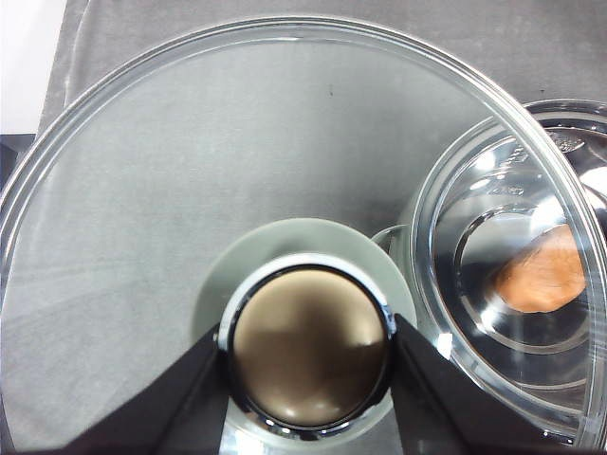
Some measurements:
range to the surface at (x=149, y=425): 0.075 m
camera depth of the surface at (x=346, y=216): 0.470 m
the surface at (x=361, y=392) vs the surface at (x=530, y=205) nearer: the surface at (x=361, y=392)
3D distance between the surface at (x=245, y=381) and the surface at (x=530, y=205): 0.388 m
